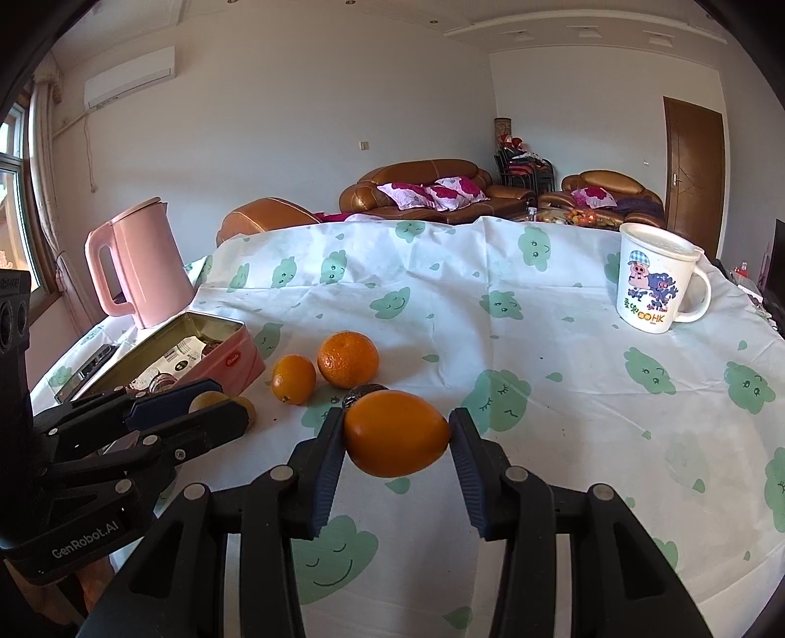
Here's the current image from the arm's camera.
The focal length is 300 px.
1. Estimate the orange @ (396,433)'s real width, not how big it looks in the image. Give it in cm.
approximately 3.9cm
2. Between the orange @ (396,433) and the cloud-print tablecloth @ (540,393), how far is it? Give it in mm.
approximately 142mm
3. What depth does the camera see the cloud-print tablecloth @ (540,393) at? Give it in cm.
approximately 19.7cm
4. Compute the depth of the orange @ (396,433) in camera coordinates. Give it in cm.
approximately 10.0cm
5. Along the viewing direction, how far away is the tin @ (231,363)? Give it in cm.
approximately 23.1cm
